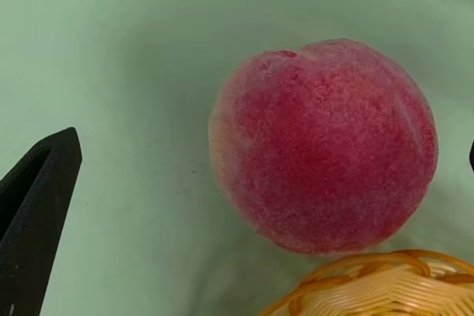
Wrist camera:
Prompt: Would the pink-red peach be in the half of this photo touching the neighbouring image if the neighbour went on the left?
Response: no

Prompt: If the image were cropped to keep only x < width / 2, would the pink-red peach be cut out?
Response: yes

